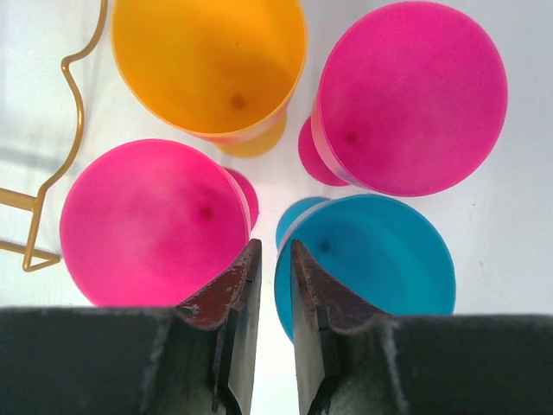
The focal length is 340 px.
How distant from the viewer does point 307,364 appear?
0.08 meters

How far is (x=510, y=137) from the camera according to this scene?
12.24 inches

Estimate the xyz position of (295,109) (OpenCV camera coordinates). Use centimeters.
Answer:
(1.5, -8.9, 30.8)

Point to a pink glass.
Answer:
[151, 225]

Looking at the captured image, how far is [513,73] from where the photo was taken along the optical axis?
1.010 feet

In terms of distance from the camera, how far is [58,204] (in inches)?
12.22

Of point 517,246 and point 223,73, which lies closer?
point 223,73

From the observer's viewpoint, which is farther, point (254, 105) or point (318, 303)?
point (254, 105)

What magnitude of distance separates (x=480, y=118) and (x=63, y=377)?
6.70 inches

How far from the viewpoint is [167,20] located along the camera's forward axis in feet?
0.56

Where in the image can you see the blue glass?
(371, 259)

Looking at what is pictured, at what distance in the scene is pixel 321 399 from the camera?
67 mm

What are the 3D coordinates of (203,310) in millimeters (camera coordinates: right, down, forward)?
(-17, 23, 75)

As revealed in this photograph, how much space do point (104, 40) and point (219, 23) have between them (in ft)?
0.55

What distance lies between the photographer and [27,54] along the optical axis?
30.2cm

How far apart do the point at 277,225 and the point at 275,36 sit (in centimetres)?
17.0

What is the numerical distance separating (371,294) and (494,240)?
187 millimetres

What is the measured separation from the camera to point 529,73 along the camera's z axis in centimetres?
30.8

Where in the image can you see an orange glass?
[207, 60]

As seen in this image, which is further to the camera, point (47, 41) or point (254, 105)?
point (47, 41)
